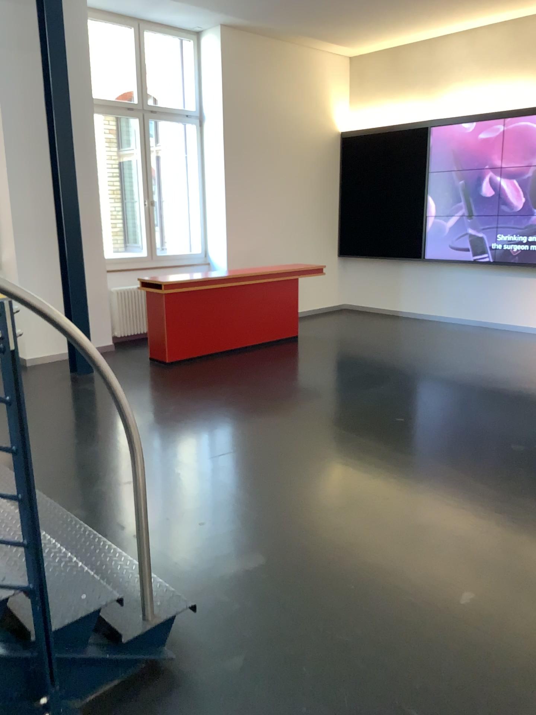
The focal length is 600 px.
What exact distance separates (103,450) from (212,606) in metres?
2.00

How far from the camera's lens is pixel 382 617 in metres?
2.37

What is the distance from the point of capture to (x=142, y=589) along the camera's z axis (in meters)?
2.09

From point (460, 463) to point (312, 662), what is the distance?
2.03m

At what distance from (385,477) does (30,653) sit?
7.67 ft

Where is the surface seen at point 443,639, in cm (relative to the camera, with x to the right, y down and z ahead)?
(67, 109, 224)

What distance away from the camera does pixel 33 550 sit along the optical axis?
5.33 ft

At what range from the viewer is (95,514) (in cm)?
306

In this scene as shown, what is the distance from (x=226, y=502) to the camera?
10.9 feet

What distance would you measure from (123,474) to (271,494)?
979 millimetres

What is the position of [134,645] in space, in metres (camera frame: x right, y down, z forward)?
(-0.45, 1.01, 2.04)

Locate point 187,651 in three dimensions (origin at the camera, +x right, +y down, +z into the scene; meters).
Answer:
(-0.29, 1.11, 2.20)

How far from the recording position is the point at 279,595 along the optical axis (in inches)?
98.6

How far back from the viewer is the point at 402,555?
110 inches

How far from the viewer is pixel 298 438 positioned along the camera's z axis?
424 cm

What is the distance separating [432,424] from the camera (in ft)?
14.7

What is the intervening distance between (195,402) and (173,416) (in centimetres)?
33
